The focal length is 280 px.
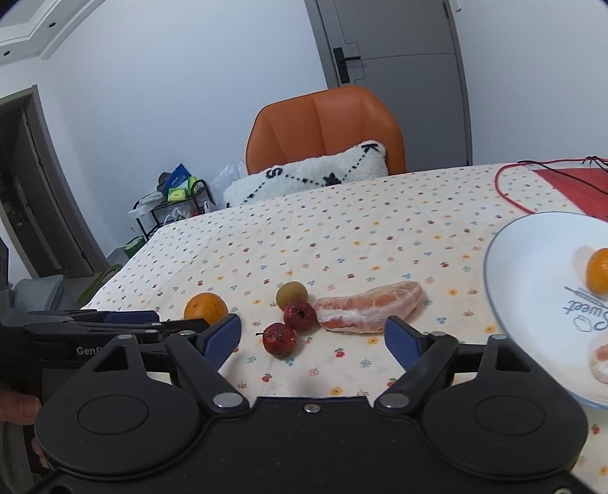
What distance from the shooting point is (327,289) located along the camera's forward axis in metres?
0.26

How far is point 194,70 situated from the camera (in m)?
1.49

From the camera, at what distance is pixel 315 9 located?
123.1 cm

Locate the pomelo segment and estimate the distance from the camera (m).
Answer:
(371, 309), 0.198 m

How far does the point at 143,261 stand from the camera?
0.42 meters

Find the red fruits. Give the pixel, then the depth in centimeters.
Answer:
(279, 339), 19.8 centimeters

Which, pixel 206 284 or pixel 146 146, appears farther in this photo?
pixel 146 146

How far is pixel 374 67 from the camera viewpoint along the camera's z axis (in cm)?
141.5

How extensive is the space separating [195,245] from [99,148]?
2.31m

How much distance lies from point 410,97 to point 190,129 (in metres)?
1.48

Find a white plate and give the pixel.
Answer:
[532,304]

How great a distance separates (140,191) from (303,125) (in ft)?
6.01

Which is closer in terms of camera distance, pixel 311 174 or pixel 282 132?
pixel 311 174

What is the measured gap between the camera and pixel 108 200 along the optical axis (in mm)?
2075

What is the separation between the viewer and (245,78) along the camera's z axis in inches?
59.93

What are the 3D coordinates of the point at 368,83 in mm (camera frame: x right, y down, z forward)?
(338, -1012, 1476)

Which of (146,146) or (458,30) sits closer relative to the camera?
(458,30)

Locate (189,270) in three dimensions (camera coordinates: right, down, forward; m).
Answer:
(-0.163, 0.026, 0.350)

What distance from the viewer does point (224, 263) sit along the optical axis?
1.127ft

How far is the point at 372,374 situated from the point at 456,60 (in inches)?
74.68
